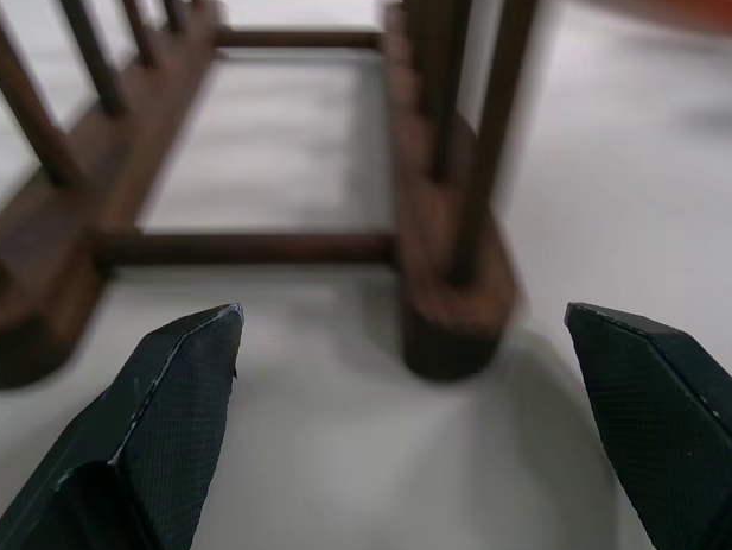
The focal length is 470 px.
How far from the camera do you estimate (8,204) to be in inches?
4.43

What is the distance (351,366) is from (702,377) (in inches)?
2.45

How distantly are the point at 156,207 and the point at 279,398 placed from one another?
8.2cm

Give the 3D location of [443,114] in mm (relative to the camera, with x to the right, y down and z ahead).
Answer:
(17, -36, 104)

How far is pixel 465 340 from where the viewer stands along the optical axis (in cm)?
9.1

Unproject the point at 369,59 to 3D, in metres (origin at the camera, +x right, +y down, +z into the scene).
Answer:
(0.002, -0.103, 0.224)

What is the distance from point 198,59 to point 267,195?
0.10 meters

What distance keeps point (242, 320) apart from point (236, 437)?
1.00 inches

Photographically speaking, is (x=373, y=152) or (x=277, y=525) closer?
(x=277, y=525)

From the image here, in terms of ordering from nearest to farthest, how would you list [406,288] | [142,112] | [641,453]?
[641,453], [406,288], [142,112]

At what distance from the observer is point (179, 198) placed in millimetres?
145

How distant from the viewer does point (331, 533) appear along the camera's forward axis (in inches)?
3.06

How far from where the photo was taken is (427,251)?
102mm

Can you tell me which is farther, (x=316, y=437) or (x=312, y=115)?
(x=312, y=115)

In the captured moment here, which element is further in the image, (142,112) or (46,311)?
(142,112)

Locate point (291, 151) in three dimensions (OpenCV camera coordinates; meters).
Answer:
(-0.026, -0.043, 0.163)

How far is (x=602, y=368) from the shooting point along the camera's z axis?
8.7 cm

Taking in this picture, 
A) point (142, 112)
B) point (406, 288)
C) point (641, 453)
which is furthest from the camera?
point (142, 112)

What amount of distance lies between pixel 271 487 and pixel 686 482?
0.07m

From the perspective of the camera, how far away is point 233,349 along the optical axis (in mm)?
95

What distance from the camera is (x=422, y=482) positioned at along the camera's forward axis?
8.5cm

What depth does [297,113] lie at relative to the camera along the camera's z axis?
184mm

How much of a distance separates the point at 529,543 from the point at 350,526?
3.1 cm
